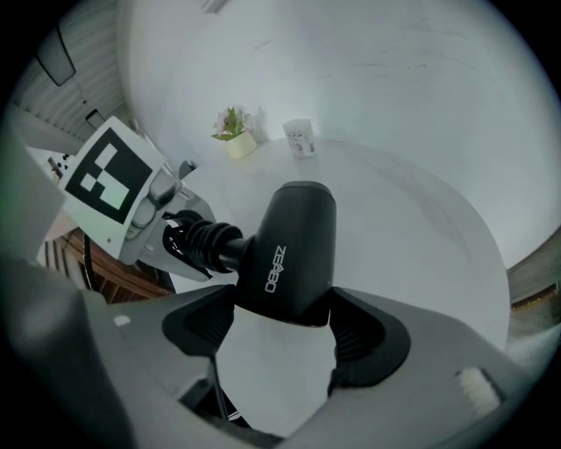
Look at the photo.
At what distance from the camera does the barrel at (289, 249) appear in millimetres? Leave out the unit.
97

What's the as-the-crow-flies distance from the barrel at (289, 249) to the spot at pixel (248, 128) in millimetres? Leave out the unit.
513

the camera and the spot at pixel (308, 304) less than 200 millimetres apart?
yes

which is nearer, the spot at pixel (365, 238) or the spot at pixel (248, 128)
spot at pixel (365, 238)

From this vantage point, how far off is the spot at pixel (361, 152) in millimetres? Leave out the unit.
284

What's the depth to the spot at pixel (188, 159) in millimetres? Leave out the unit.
1242

